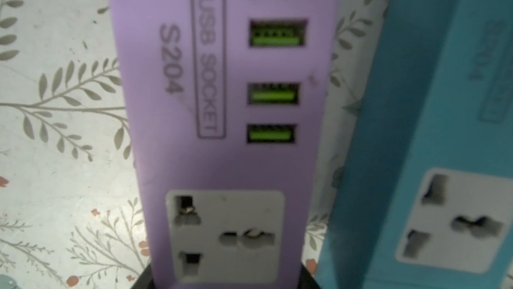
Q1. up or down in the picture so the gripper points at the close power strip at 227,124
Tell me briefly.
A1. Up.

